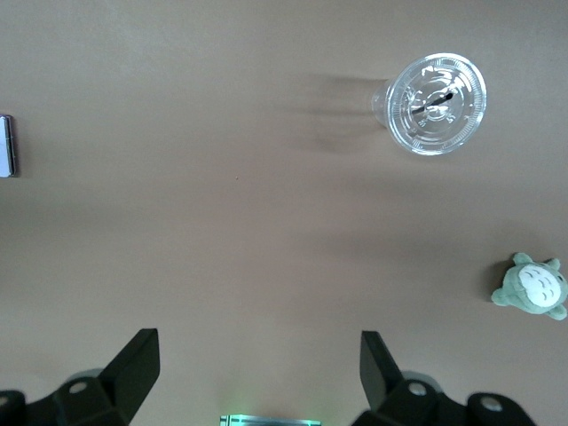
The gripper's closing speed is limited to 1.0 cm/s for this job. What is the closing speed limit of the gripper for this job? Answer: The closing speed limit is 1.0 cm/s.
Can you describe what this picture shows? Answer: It shows a view from above of a plain, pale surface with a few objects scattered around its edges and a gripper reaching in from the bottom.
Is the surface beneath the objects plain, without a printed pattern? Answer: Yes, the surface is plain.
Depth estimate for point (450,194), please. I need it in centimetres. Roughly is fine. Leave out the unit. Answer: 52
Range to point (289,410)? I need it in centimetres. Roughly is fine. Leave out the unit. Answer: 65
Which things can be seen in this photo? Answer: A clear round glass or plastic container, a small plush toy, black gripper fingers, and two partly visible objects at the left and bottom edges.
